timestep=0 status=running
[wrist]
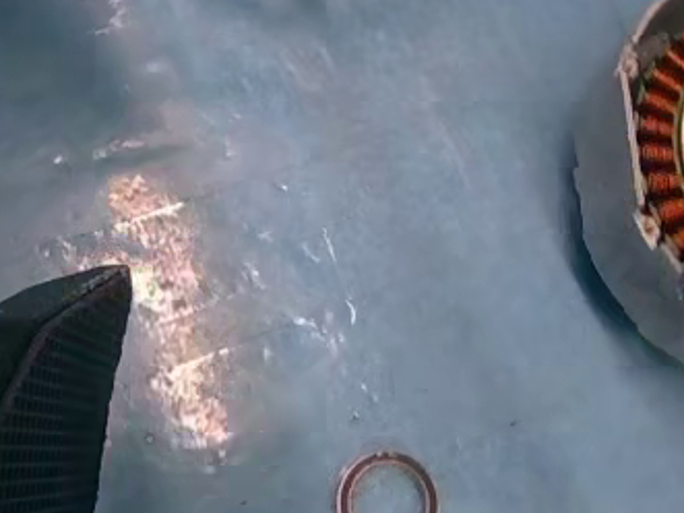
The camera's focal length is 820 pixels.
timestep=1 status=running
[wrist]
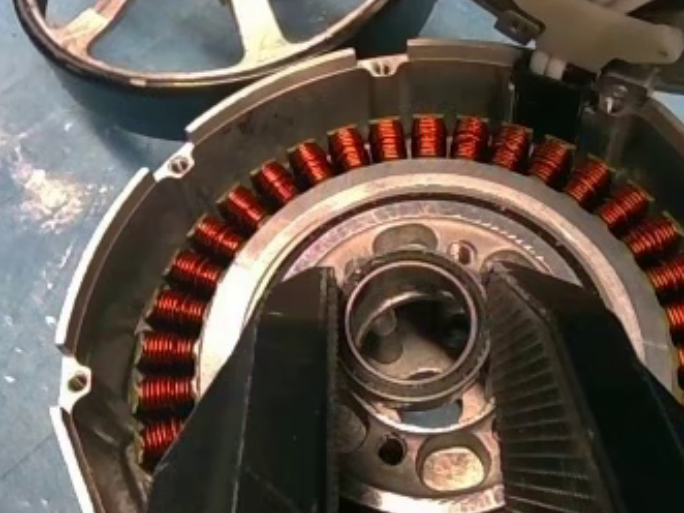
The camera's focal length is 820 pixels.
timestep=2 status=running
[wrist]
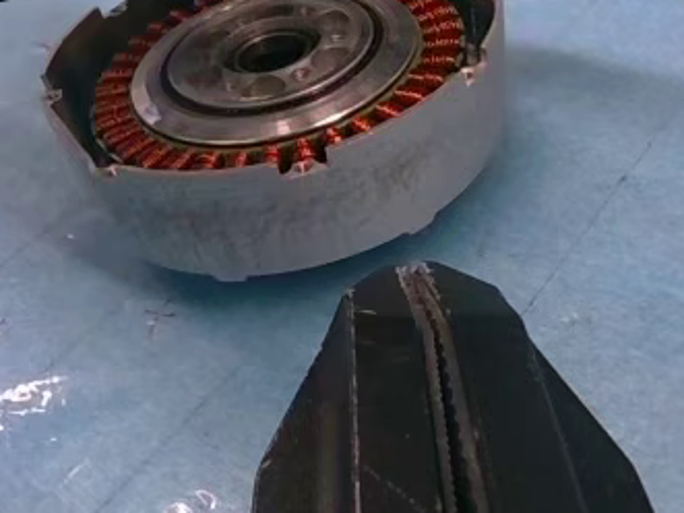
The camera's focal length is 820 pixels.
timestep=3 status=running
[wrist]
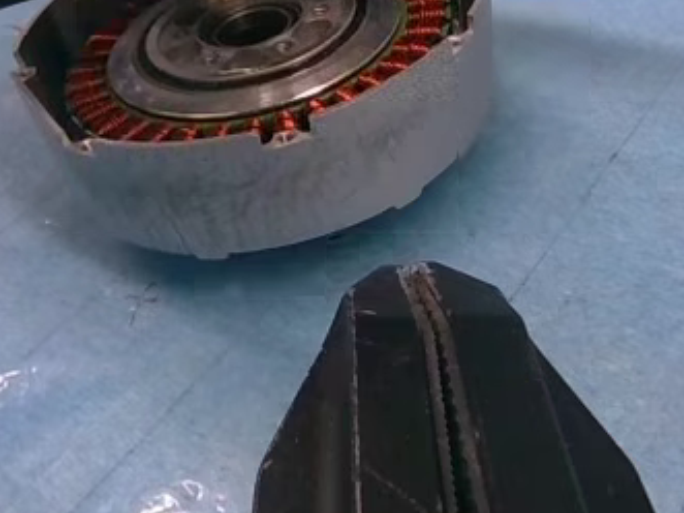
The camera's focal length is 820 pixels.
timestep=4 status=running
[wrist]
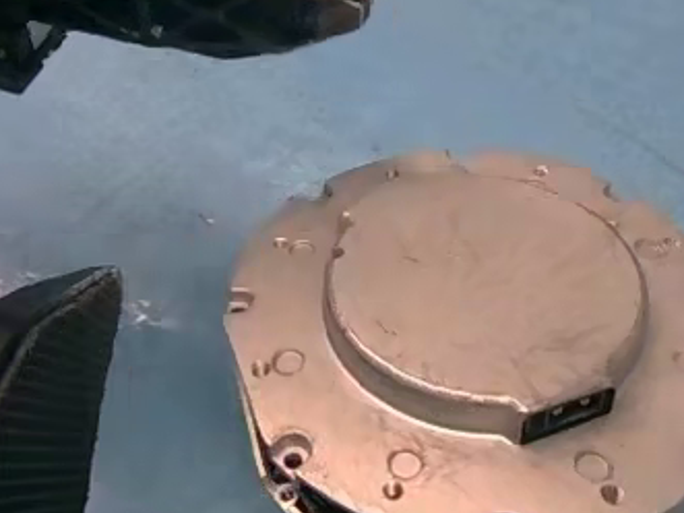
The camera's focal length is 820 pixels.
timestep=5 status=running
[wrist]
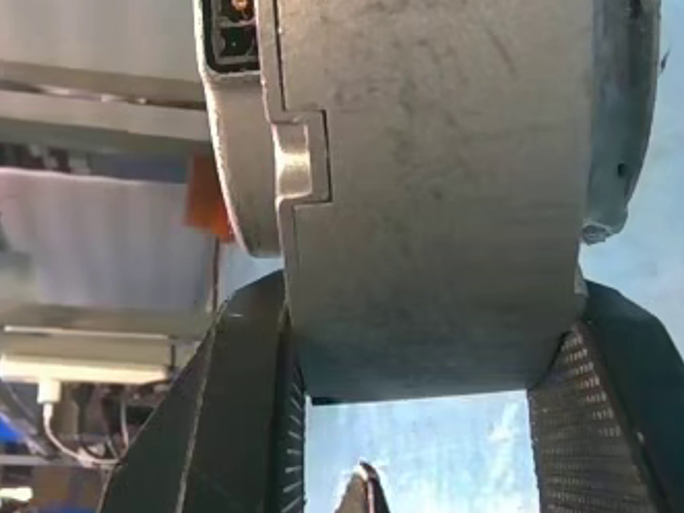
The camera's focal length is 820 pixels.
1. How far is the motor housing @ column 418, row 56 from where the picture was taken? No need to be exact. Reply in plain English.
Maybe 7 centimetres.
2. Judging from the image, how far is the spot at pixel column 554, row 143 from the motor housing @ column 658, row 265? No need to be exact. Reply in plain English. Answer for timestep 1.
My estimate is 2 centimetres.
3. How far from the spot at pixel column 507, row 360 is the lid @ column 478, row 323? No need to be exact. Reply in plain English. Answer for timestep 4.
That's roughly 1 centimetre.
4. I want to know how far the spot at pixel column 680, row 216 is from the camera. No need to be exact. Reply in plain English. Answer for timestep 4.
I'd estimate 22 centimetres.
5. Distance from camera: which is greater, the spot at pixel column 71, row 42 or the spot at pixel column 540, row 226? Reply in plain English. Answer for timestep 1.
The spot at pixel column 71, row 42 is the farther one.
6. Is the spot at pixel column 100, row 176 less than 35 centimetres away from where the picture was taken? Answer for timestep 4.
yes
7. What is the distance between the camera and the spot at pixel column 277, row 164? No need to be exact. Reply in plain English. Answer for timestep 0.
Depth: 18 centimetres.
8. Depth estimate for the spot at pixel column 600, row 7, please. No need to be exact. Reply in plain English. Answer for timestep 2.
21 centimetres from the camera.
